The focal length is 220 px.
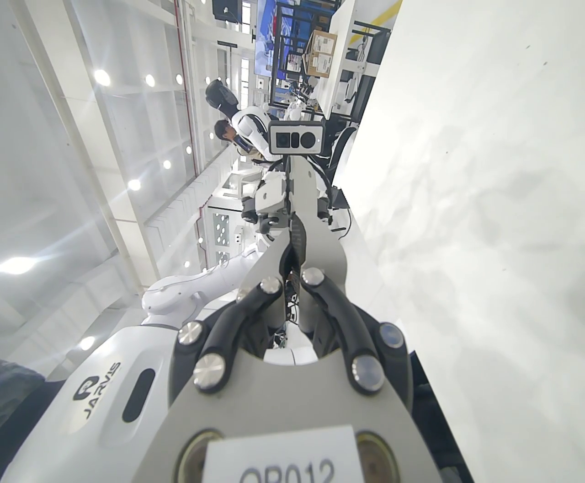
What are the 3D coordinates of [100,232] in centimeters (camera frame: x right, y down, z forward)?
(-381.4, 1.3, 390.8)

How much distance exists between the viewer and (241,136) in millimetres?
1632

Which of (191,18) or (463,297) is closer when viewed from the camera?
(463,297)

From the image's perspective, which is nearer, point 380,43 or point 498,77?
point 498,77

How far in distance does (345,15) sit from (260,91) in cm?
482.1

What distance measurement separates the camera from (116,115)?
3.637 meters

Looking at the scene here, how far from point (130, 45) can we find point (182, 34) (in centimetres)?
145.5

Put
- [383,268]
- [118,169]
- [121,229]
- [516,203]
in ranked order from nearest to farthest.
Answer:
[516,203], [383,268], [118,169], [121,229]

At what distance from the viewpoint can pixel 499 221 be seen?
0.173m

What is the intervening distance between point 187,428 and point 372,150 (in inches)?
18.78

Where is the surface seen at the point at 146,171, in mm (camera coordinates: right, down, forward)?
(-3291, -1315, 4424)

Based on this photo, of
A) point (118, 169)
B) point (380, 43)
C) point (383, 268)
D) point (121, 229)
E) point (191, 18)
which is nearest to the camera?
point (383, 268)

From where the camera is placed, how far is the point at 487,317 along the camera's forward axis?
0.560ft

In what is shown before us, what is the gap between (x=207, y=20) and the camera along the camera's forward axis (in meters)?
4.790

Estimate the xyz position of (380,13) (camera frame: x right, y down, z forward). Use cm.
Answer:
(83.9, -220.1, 206.3)

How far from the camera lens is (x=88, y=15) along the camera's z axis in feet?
9.826

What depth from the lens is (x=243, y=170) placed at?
19.682ft

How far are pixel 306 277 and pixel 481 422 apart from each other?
207 mm

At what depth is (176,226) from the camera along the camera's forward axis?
5.210 metres

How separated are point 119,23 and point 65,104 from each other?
1.779 m

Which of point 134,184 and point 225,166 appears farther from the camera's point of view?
point 225,166

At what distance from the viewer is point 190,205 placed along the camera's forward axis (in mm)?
5528

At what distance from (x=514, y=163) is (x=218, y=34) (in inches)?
273.10
